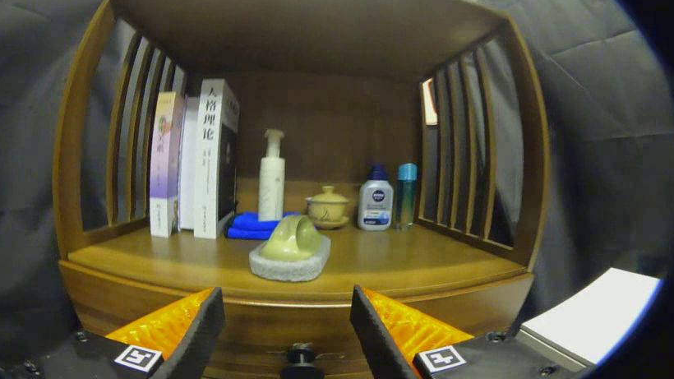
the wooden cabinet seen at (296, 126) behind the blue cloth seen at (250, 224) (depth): 16.6 centimeters
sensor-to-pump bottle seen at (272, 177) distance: 43.7 centimeters
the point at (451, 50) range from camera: 38.1 centimeters
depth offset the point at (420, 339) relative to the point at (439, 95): -38.3 centimeters
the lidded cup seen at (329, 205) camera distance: 46.6 centimeters
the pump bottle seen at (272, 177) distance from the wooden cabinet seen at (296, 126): 16.9 centimeters
